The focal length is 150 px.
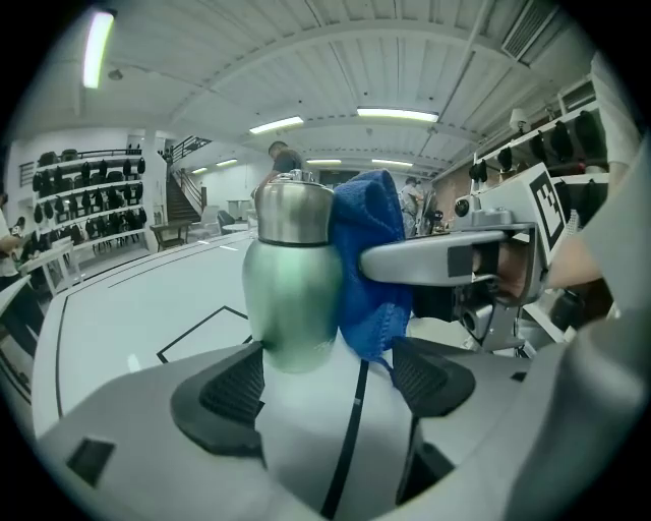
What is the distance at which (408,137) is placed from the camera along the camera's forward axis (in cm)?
264.9

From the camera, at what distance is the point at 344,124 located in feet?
7.808

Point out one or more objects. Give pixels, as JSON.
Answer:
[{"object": "bottle", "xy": [293, 286]}]

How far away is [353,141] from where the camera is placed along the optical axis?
3.360m

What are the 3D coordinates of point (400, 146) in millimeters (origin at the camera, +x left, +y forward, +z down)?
(-1859, 3144, -2979)

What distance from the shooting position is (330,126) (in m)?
2.480

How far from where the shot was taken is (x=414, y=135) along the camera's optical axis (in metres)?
2.494

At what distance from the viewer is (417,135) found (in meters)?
2.459

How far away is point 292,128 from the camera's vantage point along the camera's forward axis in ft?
8.721

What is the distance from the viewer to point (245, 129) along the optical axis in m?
2.689
